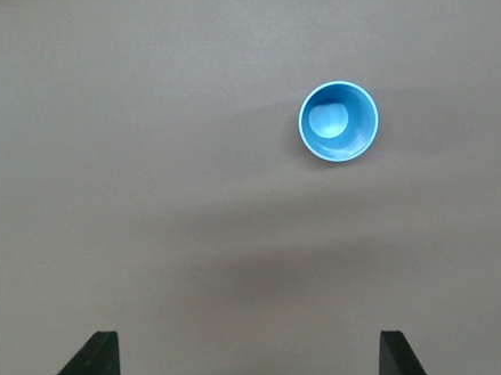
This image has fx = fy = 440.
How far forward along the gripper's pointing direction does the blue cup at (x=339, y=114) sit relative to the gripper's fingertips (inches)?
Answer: Around 15.1 in to go.
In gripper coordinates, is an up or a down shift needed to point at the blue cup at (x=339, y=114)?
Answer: It's up in the gripper's frame.
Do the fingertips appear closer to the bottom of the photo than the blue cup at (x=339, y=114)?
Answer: Yes.
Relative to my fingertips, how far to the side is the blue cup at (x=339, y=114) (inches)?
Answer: Approximately 3.3 in to the right.
